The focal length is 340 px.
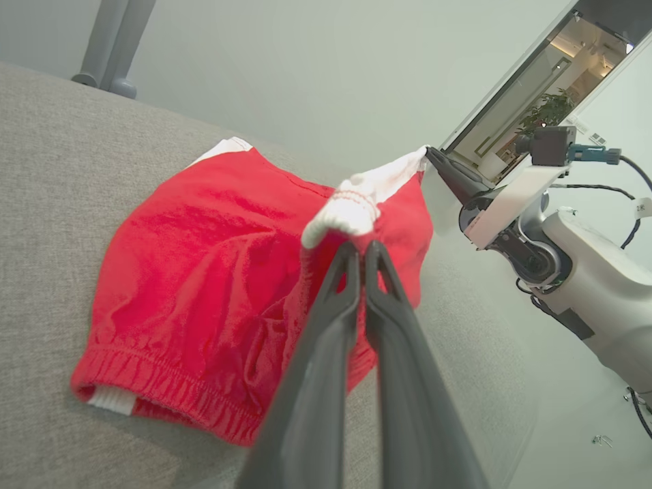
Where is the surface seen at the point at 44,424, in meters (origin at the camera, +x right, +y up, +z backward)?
(-0.110, -0.071, -0.135)

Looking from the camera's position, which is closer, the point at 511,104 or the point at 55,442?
the point at 55,442

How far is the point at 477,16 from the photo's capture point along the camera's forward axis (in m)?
0.832

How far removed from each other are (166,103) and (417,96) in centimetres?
67.3

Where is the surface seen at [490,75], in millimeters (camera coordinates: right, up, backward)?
(538, 556, -1036)

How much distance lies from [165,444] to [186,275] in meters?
0.086

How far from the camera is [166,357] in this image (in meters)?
0.156

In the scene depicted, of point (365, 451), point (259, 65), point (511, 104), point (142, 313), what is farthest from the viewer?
point (511, 104)

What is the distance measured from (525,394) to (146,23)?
79.9 cm

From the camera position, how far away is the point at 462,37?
2.829 ft

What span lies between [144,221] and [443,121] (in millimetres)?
1111

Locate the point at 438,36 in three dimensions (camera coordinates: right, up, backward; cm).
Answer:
(29.3, 54.3, -82.7)

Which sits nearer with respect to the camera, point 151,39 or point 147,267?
point 147,267

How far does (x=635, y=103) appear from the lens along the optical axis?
2.835 metres

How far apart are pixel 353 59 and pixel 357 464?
31.68 inches

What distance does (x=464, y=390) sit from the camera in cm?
33.3

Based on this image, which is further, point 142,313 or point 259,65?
point 259,65

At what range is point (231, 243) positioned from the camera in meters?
0.221

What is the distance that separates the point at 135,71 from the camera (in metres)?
0.593

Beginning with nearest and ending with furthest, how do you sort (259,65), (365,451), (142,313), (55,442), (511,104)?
1. (55,442)
2. (142,313)
3. (365,451)
4. (259,65)
5. (511,104)

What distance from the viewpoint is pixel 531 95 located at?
12.275 feet

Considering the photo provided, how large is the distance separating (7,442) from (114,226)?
4.77 inches

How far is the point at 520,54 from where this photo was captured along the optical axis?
1.014m
